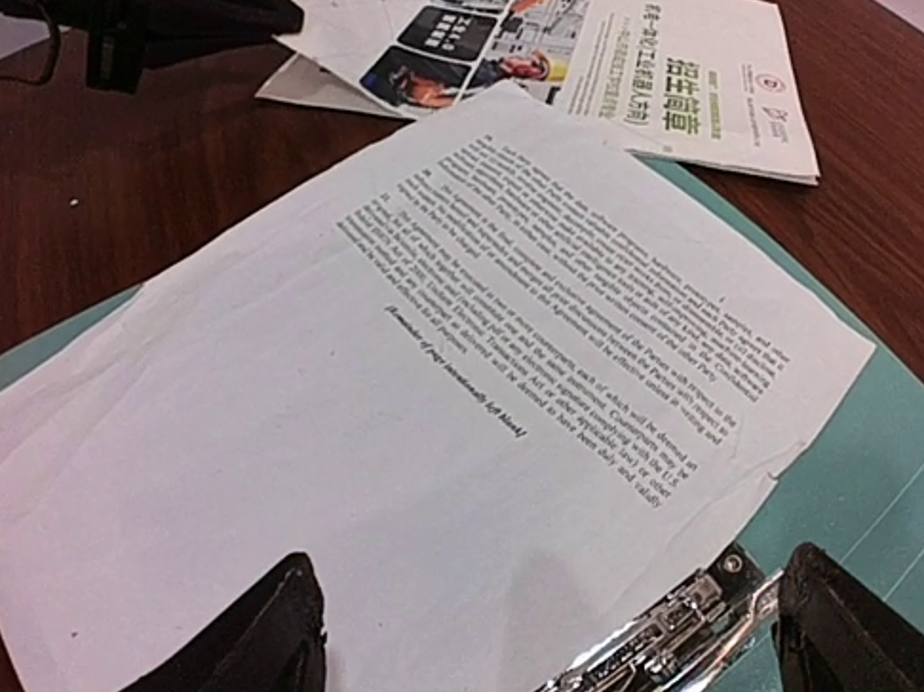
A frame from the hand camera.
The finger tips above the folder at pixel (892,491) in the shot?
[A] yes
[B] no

[B] no

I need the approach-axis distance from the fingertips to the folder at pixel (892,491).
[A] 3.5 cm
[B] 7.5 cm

[B] 7.5 cm

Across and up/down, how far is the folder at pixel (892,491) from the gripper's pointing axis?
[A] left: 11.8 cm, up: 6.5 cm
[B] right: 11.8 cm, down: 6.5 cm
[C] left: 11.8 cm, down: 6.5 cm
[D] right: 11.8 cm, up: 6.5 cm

[B] right: 11.8 cm, down: 6.5 cm

